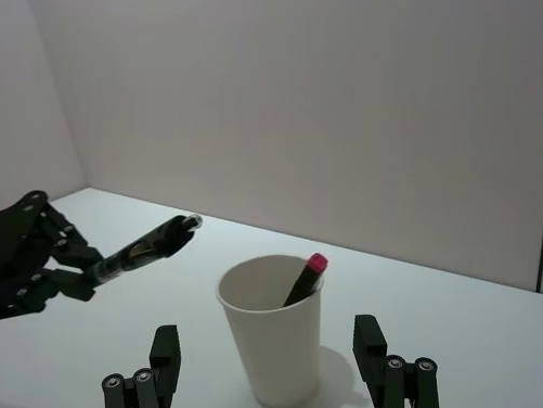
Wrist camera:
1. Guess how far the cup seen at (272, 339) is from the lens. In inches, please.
12.7 inches
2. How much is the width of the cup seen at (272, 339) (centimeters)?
7.2 centimeters
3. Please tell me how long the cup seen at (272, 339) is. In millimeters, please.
131 millimeters
